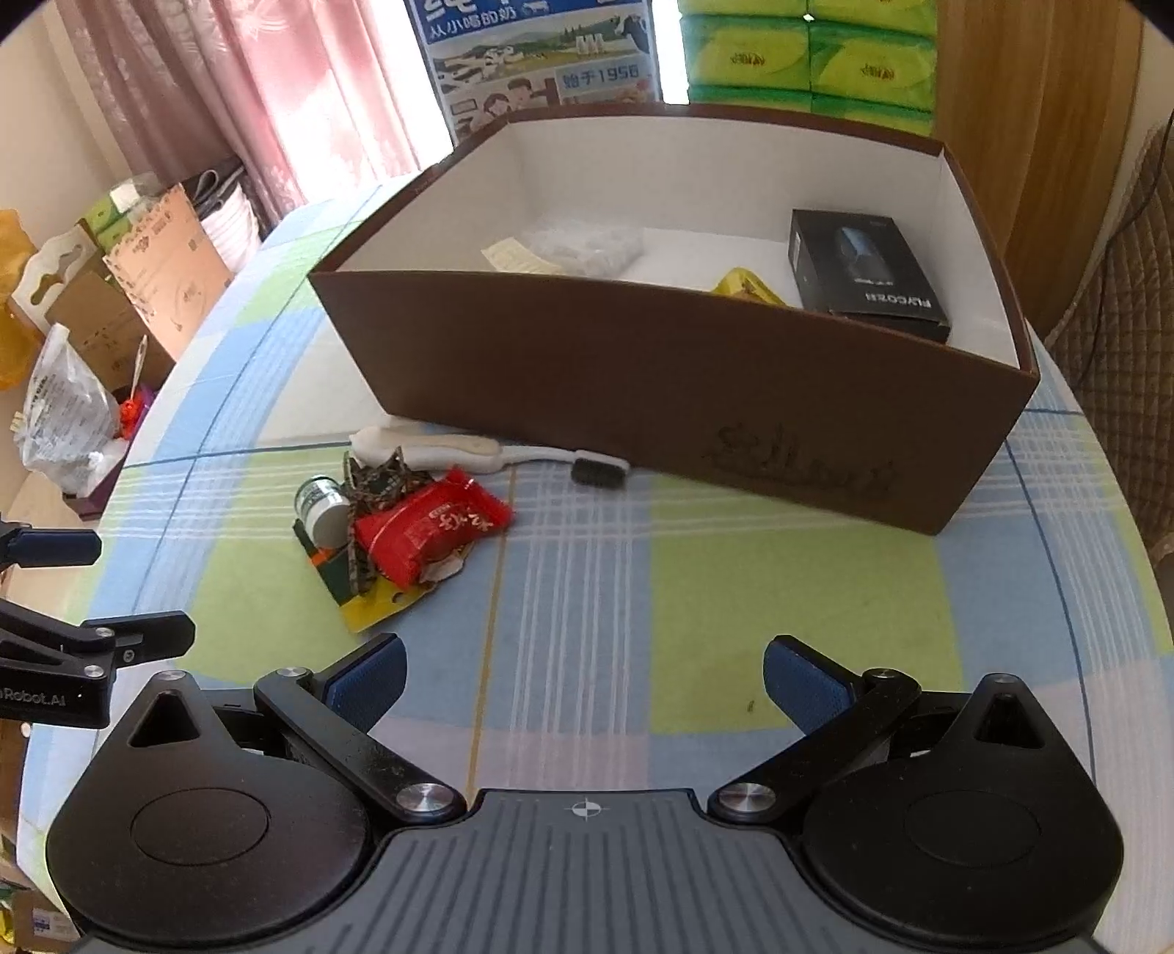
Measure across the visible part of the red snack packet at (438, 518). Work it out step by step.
Physical size ≈ 7.1 cm
Opposite edges: (372, 560), (485, 490)
Size in pixels = √((485 - 372)² + (560 - 490)²) = 133 px
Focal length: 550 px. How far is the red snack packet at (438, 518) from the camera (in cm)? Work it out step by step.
Distance = focal length × physical size / size in pixels = 550 × 7.1 / 133 = 29.4 cm
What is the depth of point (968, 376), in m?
0.158
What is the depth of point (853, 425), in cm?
20.5
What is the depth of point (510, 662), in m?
0.248
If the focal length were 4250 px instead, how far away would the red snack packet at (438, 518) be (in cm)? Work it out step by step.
Distance = focal length × physical size / size in pixels = 4250 × 7.1 / 133 = 226.9 cm
